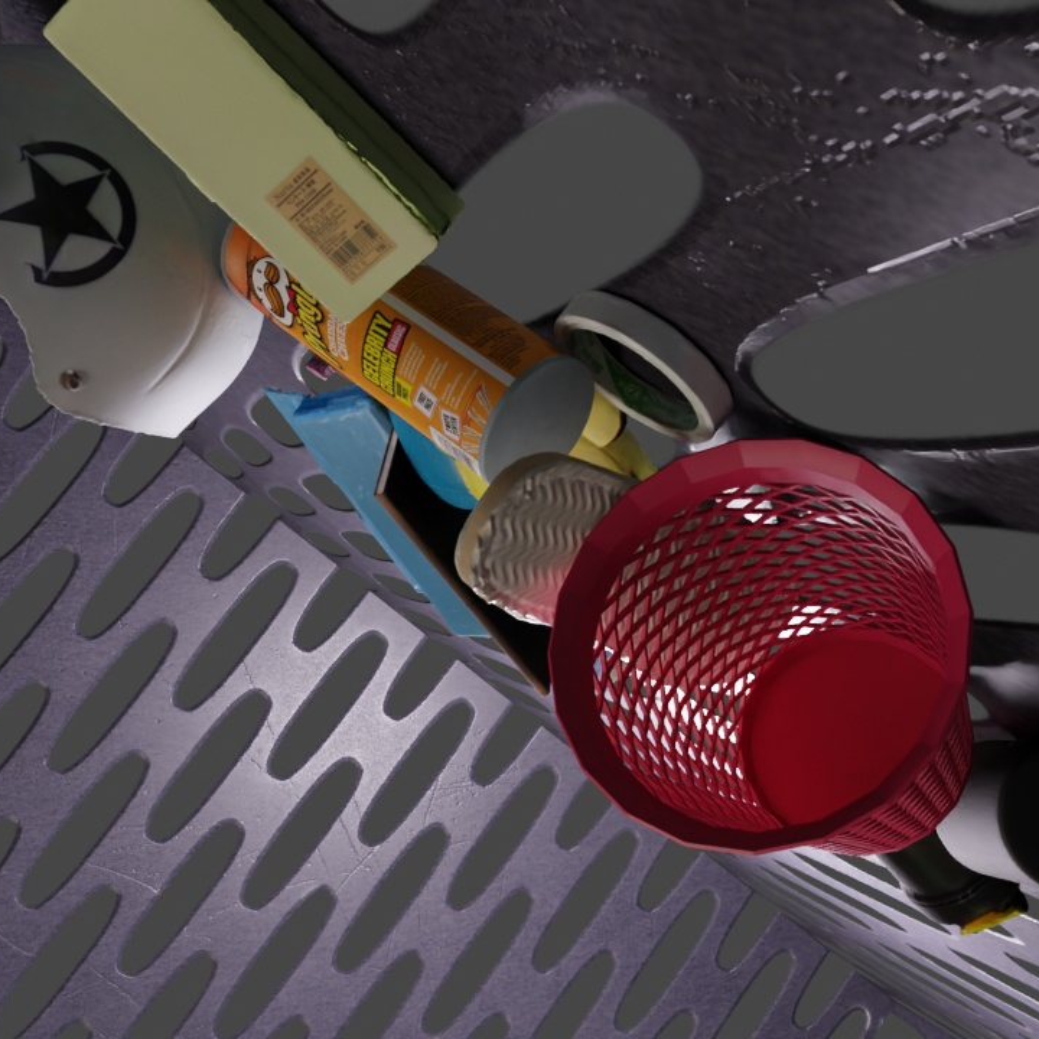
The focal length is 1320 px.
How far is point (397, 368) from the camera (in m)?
0.653
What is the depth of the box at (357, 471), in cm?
99.2
